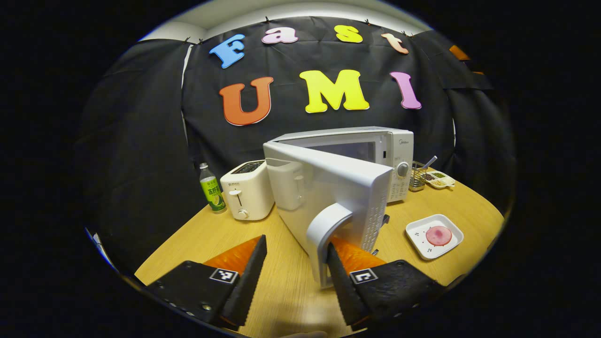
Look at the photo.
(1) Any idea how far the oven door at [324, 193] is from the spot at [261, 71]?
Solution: About 820 millimetres apart.
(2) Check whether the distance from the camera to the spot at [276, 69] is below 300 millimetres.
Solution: no
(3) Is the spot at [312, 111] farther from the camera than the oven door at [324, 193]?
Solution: yes
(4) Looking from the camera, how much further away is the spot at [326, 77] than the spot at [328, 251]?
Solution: The spot at [326, 77] is farther by 520 millimetres.
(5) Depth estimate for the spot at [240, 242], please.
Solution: 321 millimetres from the camera.
